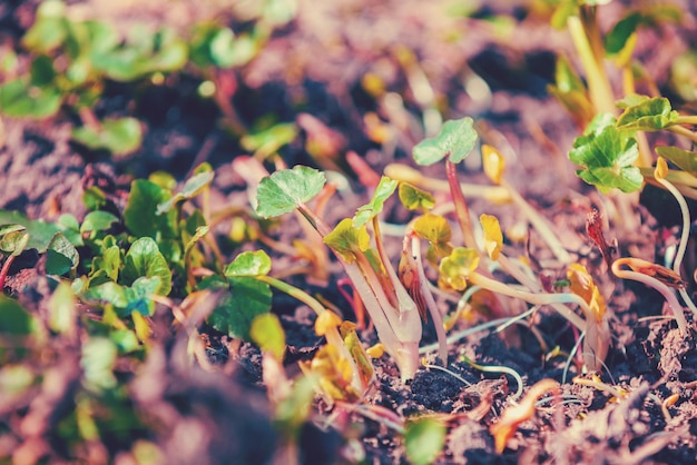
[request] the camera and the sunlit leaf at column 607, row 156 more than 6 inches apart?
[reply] Yes
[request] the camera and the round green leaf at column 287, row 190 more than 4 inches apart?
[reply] Yes
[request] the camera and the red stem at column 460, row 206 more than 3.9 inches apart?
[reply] Yes
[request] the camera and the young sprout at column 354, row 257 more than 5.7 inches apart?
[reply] Yes
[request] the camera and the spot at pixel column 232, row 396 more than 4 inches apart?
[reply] Yes
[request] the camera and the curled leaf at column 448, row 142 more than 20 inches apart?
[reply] No
